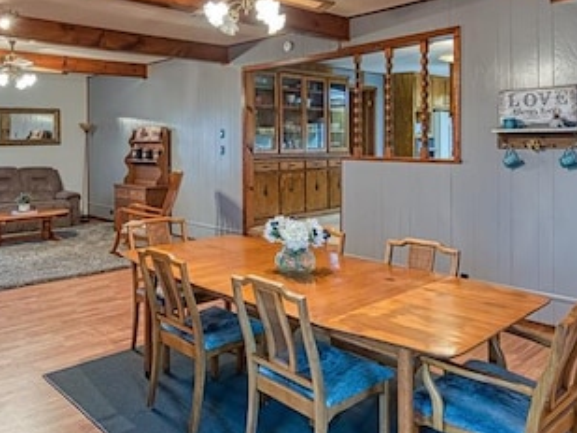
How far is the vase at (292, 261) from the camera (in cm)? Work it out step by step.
Endpoints: (274, 261), (315, 261)
Physical size: about 21.1 cm
Size in pixels = 315 - 274 = 41 px
Focal length: about 560 px
Depth = focal length * physical size / size in pixels = 560 * 21.1 / 41 = 288.2 cm
